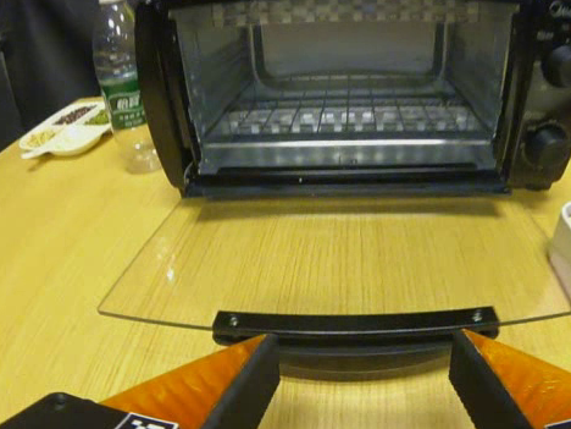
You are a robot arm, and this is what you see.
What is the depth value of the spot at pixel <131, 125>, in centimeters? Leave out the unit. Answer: 36
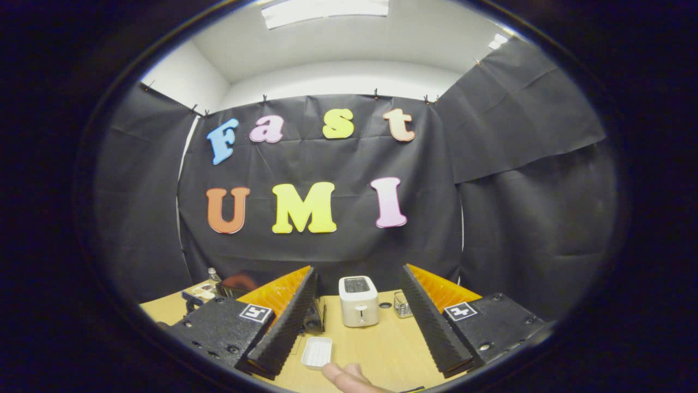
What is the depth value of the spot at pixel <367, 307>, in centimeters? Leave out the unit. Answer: 49
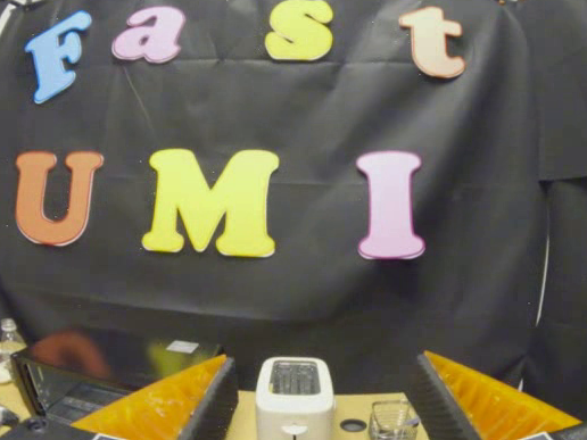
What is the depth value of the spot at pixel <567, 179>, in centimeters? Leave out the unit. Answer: 73
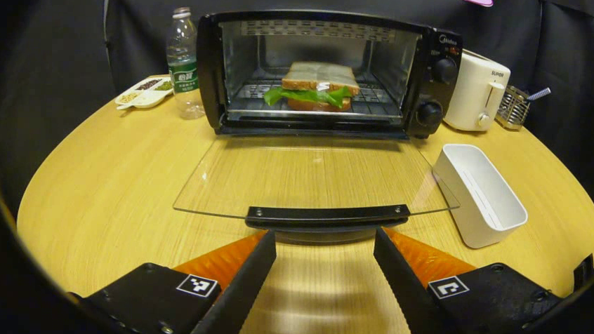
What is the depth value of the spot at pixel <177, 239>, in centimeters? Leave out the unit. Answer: 19
